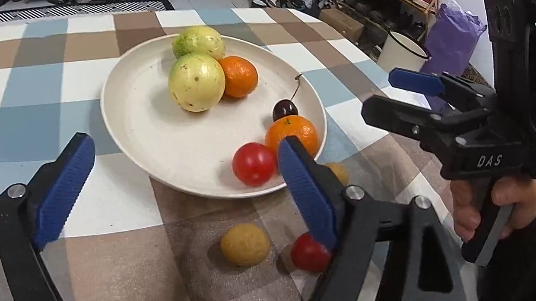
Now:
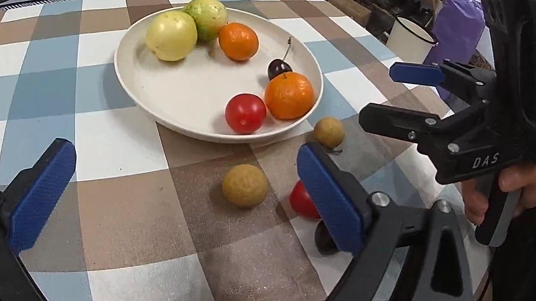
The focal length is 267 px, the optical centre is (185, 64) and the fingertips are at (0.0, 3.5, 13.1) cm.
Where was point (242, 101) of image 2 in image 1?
[248, 152]
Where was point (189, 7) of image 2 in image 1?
[183, 37]
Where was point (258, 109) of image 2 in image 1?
[264, 161]
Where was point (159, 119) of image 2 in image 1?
[153, 172]
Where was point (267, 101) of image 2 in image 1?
[270, 148]
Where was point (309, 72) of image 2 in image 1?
[313, 113]
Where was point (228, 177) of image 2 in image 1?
[229, 240]
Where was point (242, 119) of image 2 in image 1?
[248, 173]
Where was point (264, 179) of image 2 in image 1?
[268, 240]
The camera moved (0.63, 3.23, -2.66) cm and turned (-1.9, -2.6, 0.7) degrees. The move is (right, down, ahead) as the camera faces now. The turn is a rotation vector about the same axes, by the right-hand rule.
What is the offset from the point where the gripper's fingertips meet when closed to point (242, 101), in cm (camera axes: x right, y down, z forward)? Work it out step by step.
Same point in image 1: (248, 152)
Lens distortion: too large to triangulate
Depth by eye: about 23.6 cm
Right of the camera: about 5.2 cm
Down from the camera: about 3.3 cm
From the fingertips = (right, down, depth) - fingertips = (5.2, 3.3, 23.6) - (0.0, 3.5, 13.1) = (5.2, -0.2, 10.5) cm
Would closing now pinch that exact spot? no
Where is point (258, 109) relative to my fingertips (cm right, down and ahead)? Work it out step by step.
Same point in image 1: (264, 161)
Lens distortion: too large to triangulate
Depth by eye: about 23.2 cm
Right of the camera: about 6.5 cm
Down from the camera: about 4.0 cm
From the fingertips = (right, down, depth) - fingertips = (6.5, 4.0, 23.2) - (0.0, 3.5, 13.1) = (6.5, 0.5, 10.1) cm
Would closing now pinch that exact spot? no
